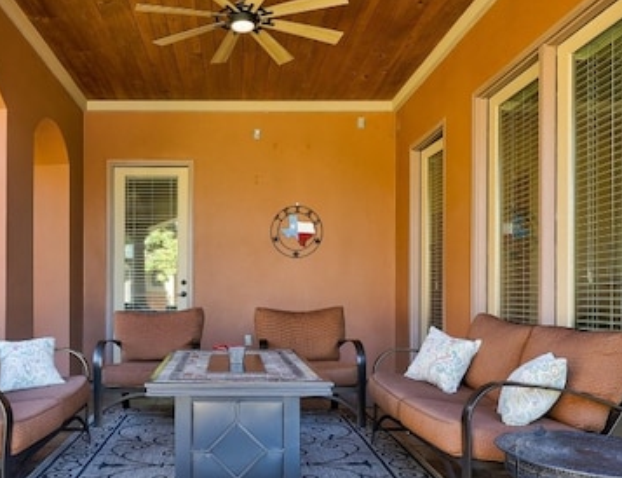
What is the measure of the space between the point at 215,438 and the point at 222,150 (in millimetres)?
4183

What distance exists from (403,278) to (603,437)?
3.96 metres

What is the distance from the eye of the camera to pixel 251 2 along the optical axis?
332cm

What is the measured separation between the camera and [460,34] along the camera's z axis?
181 inches

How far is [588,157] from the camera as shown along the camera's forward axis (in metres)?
3.28

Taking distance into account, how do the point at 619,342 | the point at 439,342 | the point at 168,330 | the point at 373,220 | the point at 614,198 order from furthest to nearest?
the point at 373,220, the point at 168,330, the point at 439,342, the point at 614,198, the point at 619,342

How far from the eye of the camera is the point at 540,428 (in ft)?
7.83

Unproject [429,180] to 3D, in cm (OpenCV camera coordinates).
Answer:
(116, -57, 583)

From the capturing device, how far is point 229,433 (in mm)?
2752

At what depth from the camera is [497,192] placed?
423 cm

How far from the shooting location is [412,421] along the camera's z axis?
3037 mm

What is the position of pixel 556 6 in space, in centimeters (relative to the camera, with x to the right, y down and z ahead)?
(135, -128, 329)

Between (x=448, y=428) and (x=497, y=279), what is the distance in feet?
5.88

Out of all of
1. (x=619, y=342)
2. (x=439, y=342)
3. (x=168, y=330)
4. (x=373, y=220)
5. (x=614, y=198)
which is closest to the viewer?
(x=619, y=342)

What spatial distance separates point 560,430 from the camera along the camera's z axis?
2.38 m

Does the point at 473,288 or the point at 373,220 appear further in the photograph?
the point at 373,220

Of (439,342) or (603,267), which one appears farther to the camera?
(439,342)

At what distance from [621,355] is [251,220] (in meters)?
4.41

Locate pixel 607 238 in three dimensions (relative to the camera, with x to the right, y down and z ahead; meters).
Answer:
(1.52, 0.00, 3.06)

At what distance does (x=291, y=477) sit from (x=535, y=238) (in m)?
2.12

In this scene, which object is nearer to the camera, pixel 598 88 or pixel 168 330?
pixel 598 88

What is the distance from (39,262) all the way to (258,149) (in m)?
2.55

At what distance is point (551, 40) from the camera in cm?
340
